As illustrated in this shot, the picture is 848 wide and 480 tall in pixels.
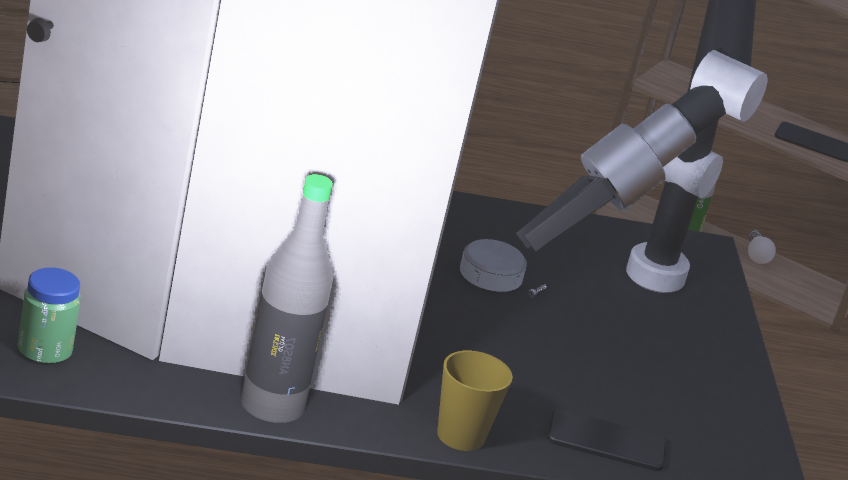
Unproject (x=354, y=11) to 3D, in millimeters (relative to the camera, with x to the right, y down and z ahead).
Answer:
(-75, -245, 2338)

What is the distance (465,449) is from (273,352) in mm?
258

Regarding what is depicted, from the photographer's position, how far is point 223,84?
238.5cm

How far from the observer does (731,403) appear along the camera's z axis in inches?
108.06

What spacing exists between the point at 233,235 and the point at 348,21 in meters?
0.300

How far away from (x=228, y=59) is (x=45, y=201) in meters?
0.323

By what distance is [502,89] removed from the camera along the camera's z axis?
491.8cm

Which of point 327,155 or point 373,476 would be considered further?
point 373,476

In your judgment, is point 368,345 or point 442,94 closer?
point 442,94

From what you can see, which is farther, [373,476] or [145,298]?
[373,476]

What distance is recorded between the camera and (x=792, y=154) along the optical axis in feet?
13.787

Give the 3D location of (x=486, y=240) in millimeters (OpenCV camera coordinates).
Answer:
(83, 1, 2901)

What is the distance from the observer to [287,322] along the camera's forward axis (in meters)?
2.441

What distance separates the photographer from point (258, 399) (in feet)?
8.200

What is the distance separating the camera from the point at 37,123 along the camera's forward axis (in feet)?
8.202

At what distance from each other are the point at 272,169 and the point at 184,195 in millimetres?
107

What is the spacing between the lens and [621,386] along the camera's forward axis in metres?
2.726
